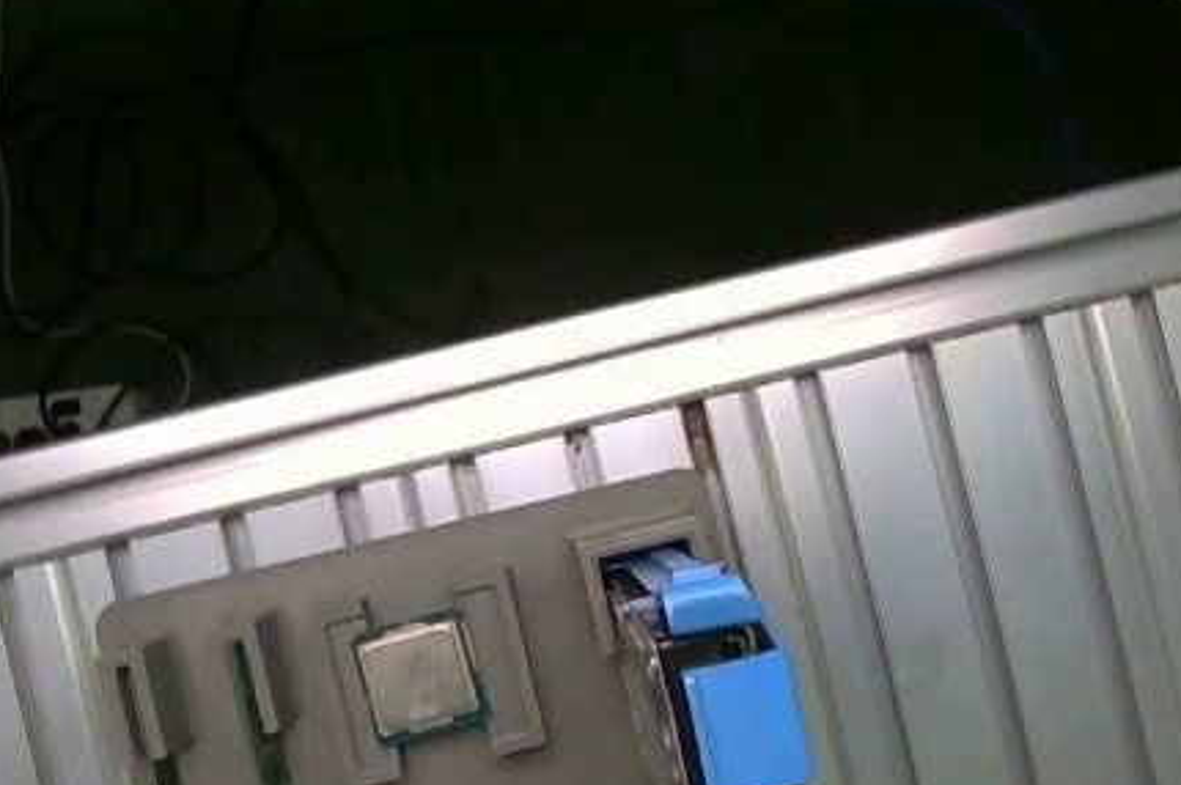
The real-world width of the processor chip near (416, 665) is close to 3 cm.
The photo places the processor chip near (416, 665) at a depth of 35 cm.
